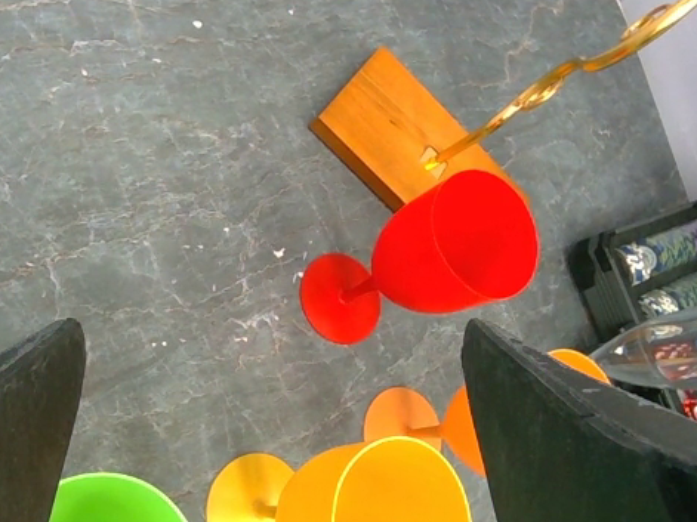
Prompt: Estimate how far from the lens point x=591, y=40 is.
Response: Its depth is about 0.834 meters.

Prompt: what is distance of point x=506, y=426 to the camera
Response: 0.124 meters from the camera.

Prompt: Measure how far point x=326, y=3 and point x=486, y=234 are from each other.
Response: approx 0.305 meters

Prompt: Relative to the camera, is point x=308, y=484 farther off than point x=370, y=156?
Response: no

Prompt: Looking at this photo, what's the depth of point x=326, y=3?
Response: Estimated at 0.600 meters.

